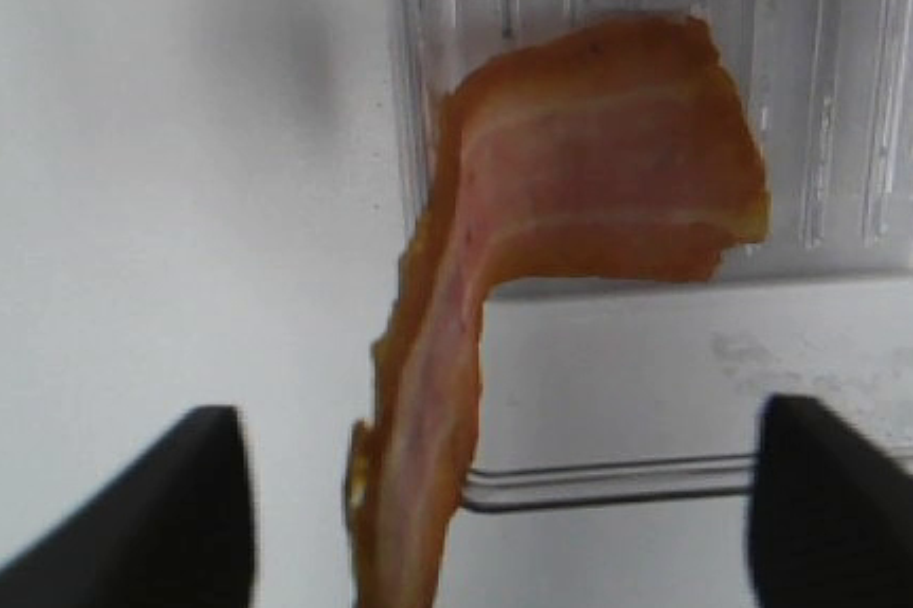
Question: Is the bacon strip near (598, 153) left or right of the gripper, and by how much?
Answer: Right by 1.9 cm.

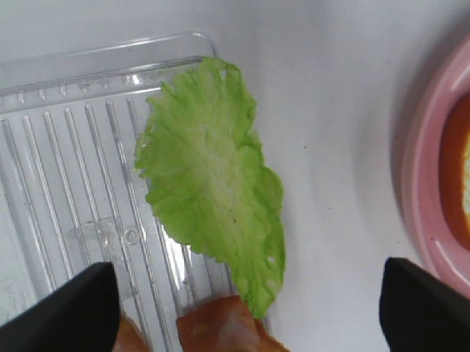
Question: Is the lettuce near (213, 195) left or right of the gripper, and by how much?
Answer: Left by 1.6 cm.

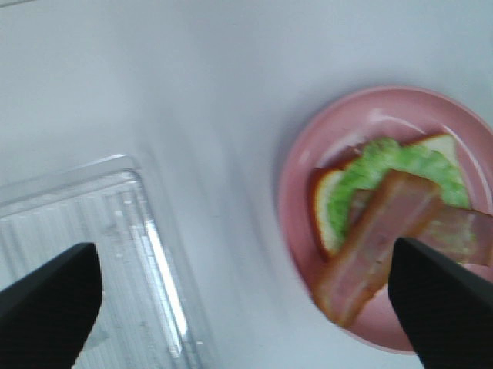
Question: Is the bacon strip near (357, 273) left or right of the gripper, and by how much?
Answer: Right by 8.8 cm.

